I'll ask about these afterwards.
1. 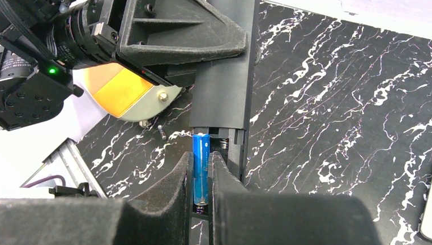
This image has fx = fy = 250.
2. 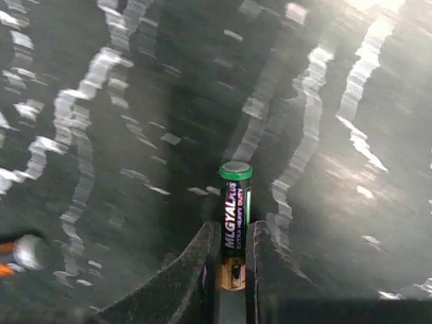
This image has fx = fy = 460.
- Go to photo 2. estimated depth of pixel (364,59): 12.9 cm.
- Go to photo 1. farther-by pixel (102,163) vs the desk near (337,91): 10.3 cm.
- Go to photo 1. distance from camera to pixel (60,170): 65.9 cm.
